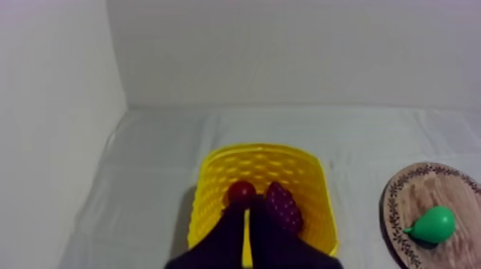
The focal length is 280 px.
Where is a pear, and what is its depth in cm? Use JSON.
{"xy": [433, 228], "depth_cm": 36.6}
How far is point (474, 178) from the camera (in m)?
0.48
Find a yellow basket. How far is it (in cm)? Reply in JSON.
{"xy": [261, 164], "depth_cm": 47.0}
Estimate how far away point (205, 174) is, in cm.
42.6
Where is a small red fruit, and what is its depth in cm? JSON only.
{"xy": [241, 192], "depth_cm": 46.6}
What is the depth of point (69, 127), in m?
0.46
